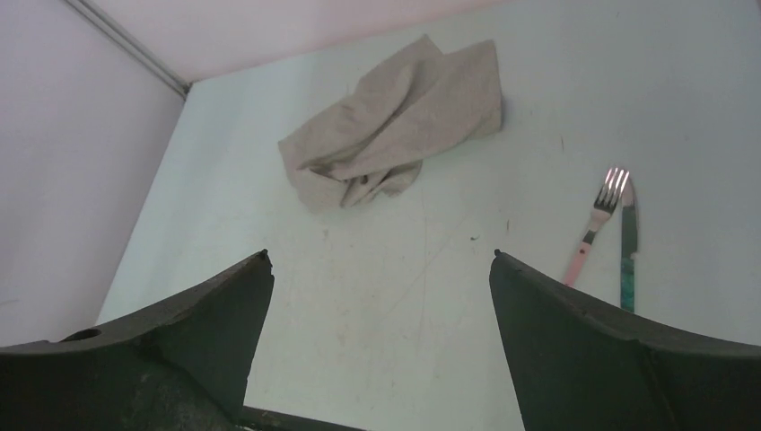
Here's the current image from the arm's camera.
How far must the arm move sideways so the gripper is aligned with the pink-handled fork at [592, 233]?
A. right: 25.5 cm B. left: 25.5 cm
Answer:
A. right: 25.5 cm
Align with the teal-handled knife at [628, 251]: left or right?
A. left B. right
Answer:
B. right
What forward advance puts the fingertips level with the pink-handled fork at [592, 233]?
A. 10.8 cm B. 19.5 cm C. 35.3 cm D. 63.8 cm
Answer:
B. 19.5 cm
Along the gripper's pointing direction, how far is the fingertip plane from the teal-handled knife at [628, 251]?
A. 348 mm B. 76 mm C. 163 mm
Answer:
C. 163 mm
